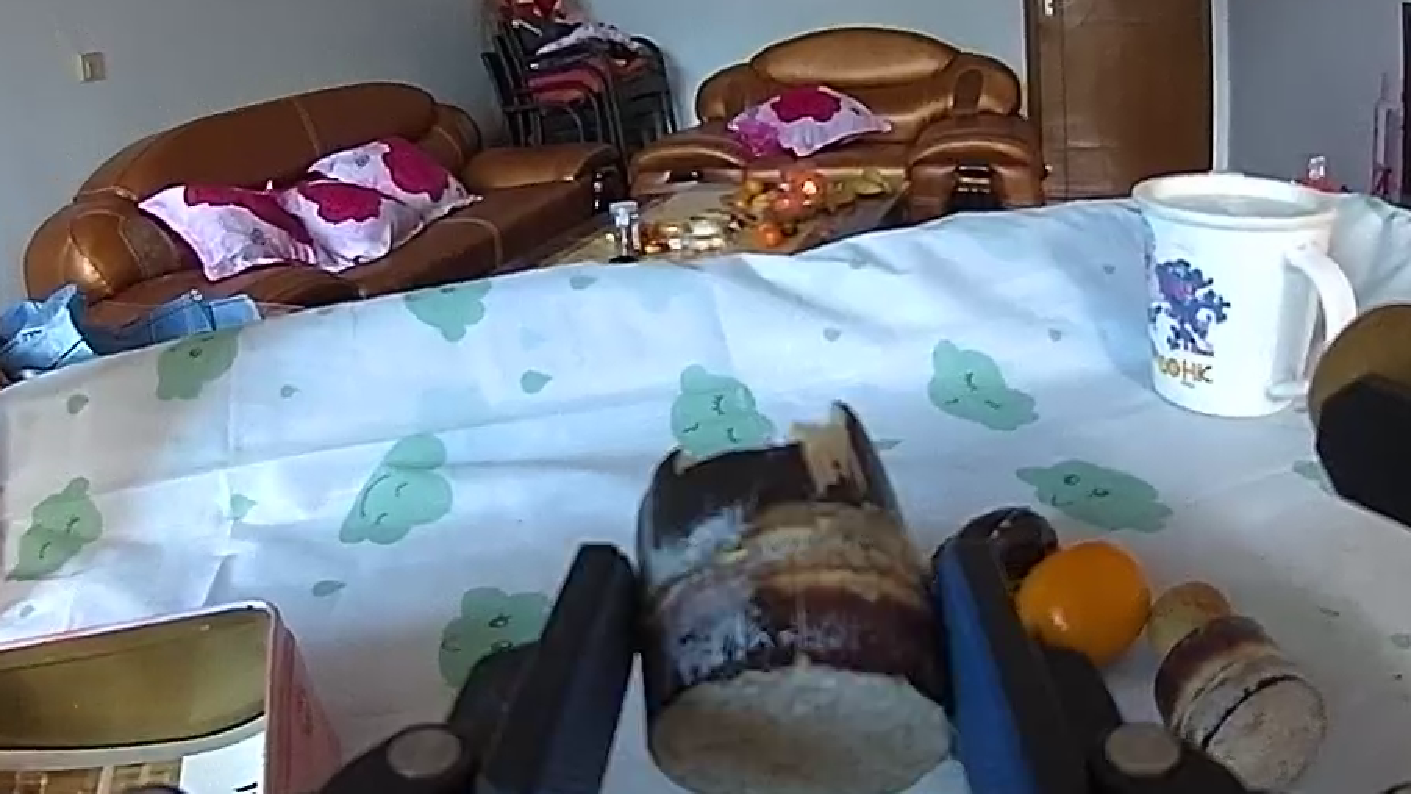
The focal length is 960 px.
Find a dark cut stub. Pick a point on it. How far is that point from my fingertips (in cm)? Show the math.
Where the fingertips would meet: pixel (782, 577), depth ≈ 13.1 cm
Dark cut stub: pixel (789, 630), depth ≈ 10.0 cm
Ahead = object depth - fingertip depth = 10.0 - 13.1 = -3.1 cm
Right of the fingertips ≈ 0.1 cm
Down from the fingertips ≈ -0.2 cm
Total distance = sqrt(ahead^2 + right^2 + down^2) = sqrt((-3.1)^2 + 0.1^2 + (-0.2)^2) = 3.1 cm
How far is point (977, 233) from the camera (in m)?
0.506
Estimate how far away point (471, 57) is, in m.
4.285
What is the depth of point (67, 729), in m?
0.211
